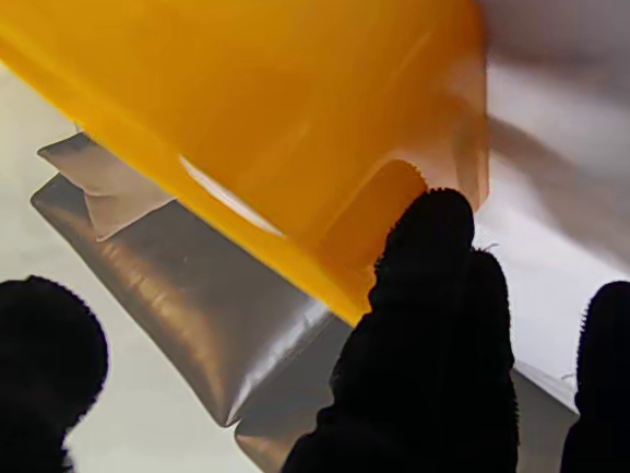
How far off is point (93, 240) from point (194, 243)?
1. 12.1 cm
2. 5.5 cm
3. 8.2 cm
4. 17.8 cm
Answer: 1
Would you say point (93, 240) or point (47, 153) is farther from the camera?
1. point (93, 240)
2. point (47, 153)
Answer: 2
the depth at point (617, 244)?
1. 7.2 cm
2. 15.0 cm
3. 3.5 cm
4. 31.1 cm
Answer: 2
If I'm looking through this camera, how far away is point (561, 93)?
1. 34.8 cm
2. 16.8 cm
3. 11.7 cm
4. 24.2 cm
Answer: 3
For point (6, 417) and point (120, 247), whose distance to the camera is larger?
1. point (6, 417)
2. point (120, 247)
Answer: 2
So how far away from us is point (194, 243) in this picture?
1. 517.4 cm
2. 62.6 cm
3. 126.5 cm
4. 255.8 cm
Answer: 2
Point (47, 153) to point (6, 417), how far?
1. 17.6 cm
2. 160.7 cm
3. 36.7 cm
4. 76.8 cm
Answer: 4
